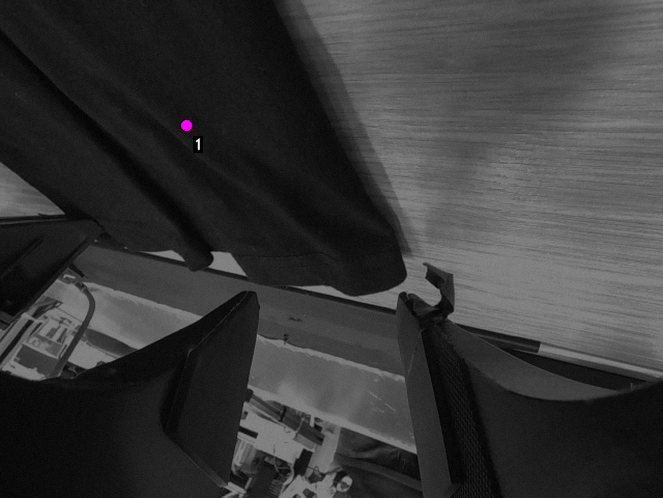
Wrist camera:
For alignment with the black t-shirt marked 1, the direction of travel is left.
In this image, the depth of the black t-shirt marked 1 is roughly 14.8 cm.
